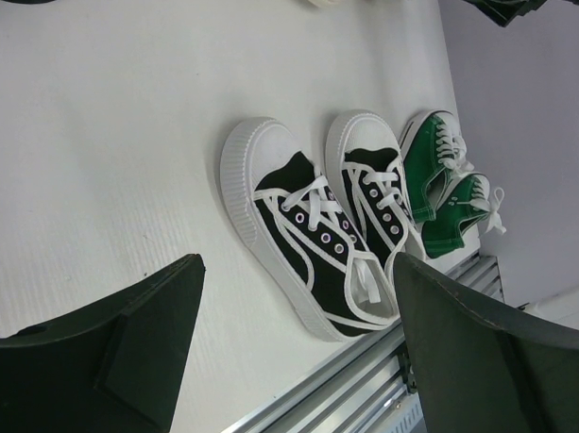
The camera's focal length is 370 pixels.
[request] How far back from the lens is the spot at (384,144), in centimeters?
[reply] That's 42.7 centimeters.
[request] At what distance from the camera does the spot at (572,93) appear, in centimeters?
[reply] It's about 62.2 centimeters away.
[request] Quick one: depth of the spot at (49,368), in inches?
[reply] 2.3 inches from the camera.
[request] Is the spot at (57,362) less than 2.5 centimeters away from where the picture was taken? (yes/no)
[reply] no
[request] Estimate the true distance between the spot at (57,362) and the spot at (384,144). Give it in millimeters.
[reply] Roughly 409 millimeters in a straight line.
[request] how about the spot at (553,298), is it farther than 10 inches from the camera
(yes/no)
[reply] yes
